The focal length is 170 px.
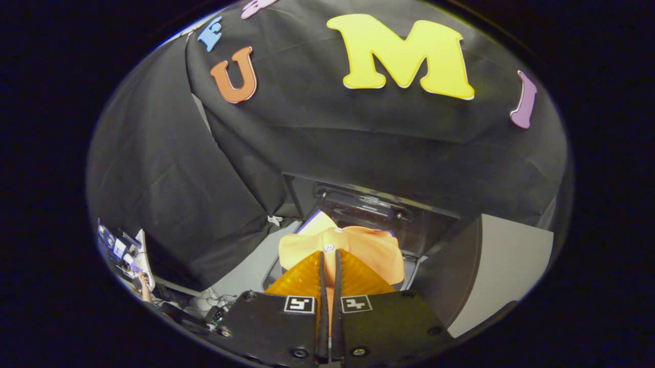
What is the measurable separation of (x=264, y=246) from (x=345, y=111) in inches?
49.58

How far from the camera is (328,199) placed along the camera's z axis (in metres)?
0.321

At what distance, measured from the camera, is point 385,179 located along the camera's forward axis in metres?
0.670

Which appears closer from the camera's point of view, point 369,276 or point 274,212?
point 369,276

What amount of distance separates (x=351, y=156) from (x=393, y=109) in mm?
274

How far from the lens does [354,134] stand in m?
0.543

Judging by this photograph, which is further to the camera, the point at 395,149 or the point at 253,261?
the point at 253,261

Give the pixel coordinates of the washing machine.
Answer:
(506, 260)

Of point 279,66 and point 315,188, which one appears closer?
point 315,188

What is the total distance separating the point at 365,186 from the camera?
0.753 metres

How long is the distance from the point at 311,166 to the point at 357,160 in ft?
0.790

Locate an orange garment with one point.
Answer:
[369, 250]

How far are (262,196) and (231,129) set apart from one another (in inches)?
23.46

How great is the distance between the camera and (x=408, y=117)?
1.350 ft

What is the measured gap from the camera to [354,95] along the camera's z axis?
0.420 metres

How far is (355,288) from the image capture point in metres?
0.081

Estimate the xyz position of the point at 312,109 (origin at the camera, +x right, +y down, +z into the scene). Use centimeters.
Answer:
(-6.9, -30.5, 51.3)

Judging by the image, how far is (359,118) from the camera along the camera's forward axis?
48.1 cm

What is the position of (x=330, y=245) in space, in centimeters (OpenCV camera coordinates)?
(-0.2, 6.4, 14.4)
